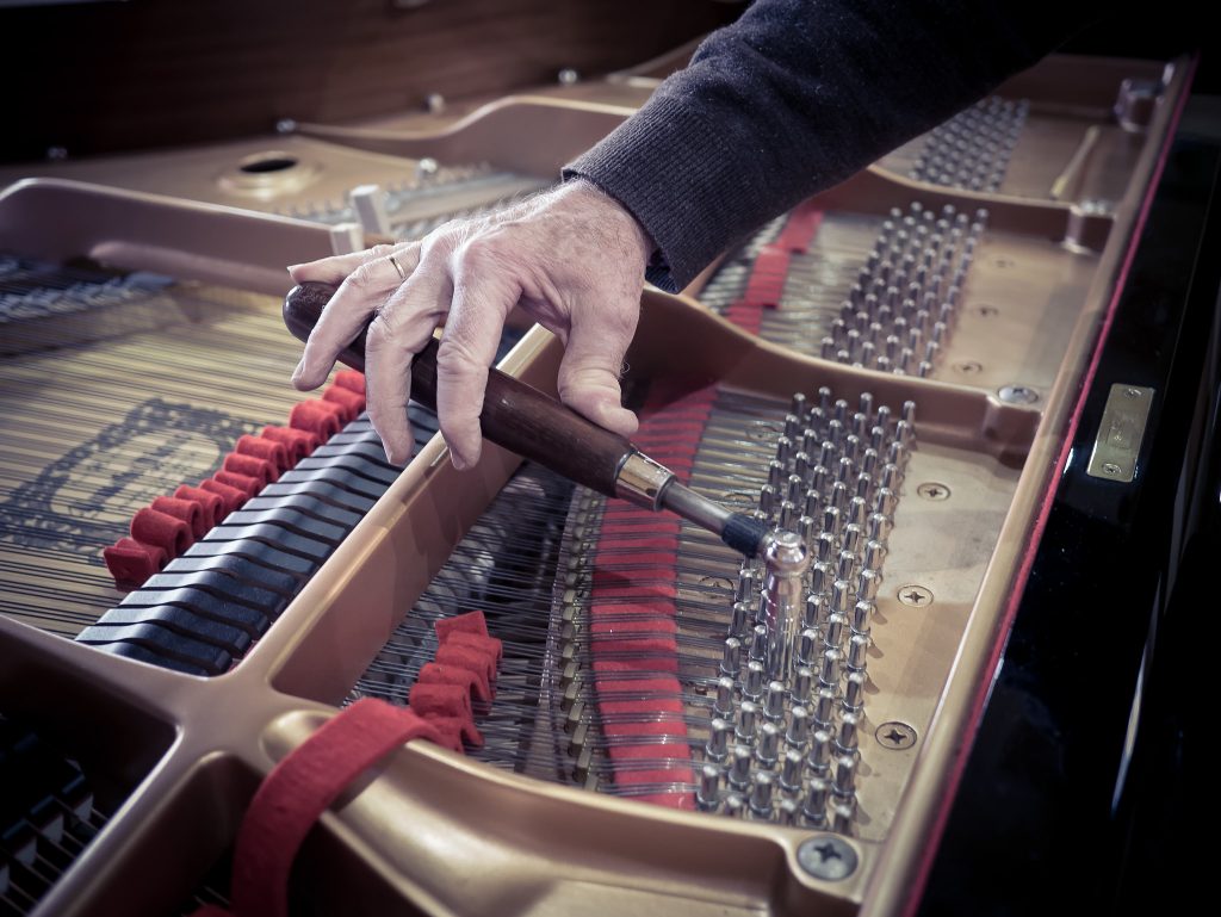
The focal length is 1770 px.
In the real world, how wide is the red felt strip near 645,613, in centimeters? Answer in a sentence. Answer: The red felt strip near 645,613 has a width of 4.2 cm.
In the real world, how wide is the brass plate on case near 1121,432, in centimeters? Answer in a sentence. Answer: The brass plate on case near 1121,432 has a width of 2.4 cm.
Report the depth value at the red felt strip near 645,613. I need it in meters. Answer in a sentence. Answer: Measured from the camera, the red felt strip near 645,613 is 0.926 m away.
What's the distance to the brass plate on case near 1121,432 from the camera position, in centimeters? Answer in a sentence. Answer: In this image, the depth of the brass plate on case near 1121,432 is roughly 91.0 cm.
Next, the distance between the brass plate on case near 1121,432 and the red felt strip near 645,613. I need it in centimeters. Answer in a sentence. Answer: In the real scene, the brass plate on case near 1121,432 and the red felt strip near 645,613 are separated by 26.2 cm, point to point.
